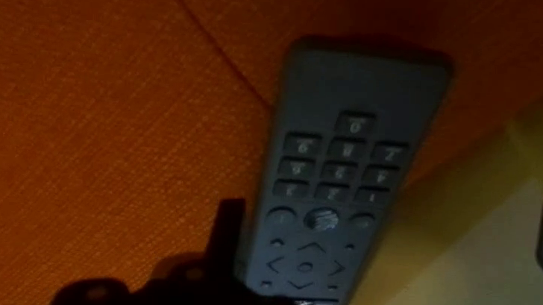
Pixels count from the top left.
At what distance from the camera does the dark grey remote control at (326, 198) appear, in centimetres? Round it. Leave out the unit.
18
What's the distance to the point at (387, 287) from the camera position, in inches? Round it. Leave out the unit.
10
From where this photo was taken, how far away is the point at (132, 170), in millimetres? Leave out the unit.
214
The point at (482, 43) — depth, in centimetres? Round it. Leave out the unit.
17
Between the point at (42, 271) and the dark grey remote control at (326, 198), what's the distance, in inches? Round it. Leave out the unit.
5
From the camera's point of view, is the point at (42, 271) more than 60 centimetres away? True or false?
false
